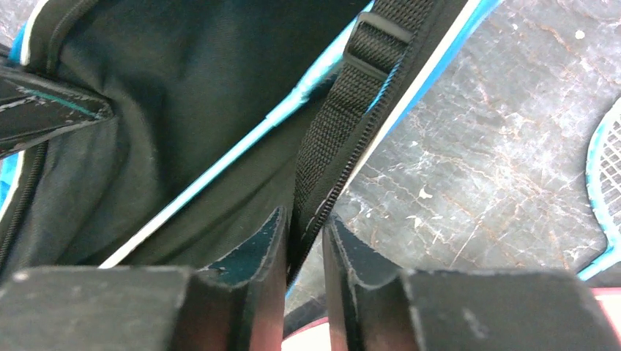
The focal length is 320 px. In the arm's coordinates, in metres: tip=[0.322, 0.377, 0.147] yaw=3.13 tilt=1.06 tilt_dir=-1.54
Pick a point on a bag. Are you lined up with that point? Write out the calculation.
Bag: at (97, 65)
Spot straight below the gripper: (305, 212)
Offset right in the picture ≈ -0.122 m
Offset up in the picture ≈ 0.085 m
Picture right, in the arm's axes = (cos(yaw), sin(yaw)) = (cos(3.13), sin(3.13)) = (-1.000, 0.012)
Picture up, in the arm's axes = (-sin(yaw), cos(yaw)) = (-0.012, -1.000)
Move = offset right · picture right + offset up · picture up = -0.122 · (-1.000, 0.012) + 0.085 · (-0.012, -1.000) = (0.121, -0.086) m
Target = tip + move = (0.322, 0.377) + (0.121, -0.086) = (0.443, 0.291) m
Distance to move = √(0.121² + (-0.086)²) = 0.148 m
Lined up (within 0.02 m)? 0.148 ≥ 0.02, so no
